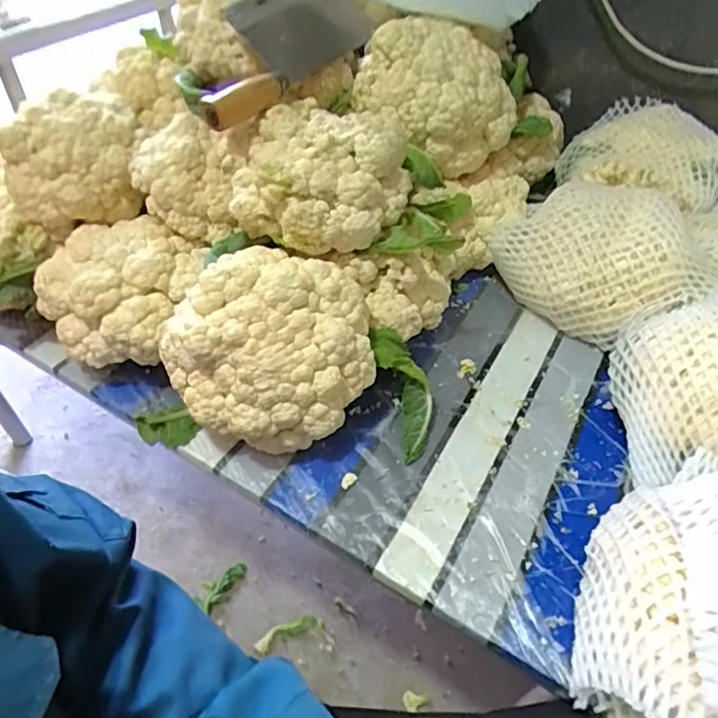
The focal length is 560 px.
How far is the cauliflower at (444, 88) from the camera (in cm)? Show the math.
Edges: (370, 38), (508, 142)
True size ≈ 20.1 cm
Apparent size = √((508 − 370)² + (142 − 38)²) = 173 px
Distance = focal length × true size / apparent size = 560 × 20.1 / 173 = 65.1 cm
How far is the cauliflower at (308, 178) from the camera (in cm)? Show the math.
Edges: (231, 179), (410, 178)
True size ≈ 17.4 cm
Apparent size = √((410 − 231)² + (179 − 178)²) = 179 px
Distance = focal length × true size / apparent size = 560 × 17.4 / 179 = 54.4 cm
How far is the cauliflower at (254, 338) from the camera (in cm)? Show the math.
Edges: (158, 352), (373, 352)
True size ≈ 19.6 cm
Apparent size = 373 − 158 = 215 px
Distance = focal length × true size / apparent size = 560 × 19.6 / 215 = 51.1 cm
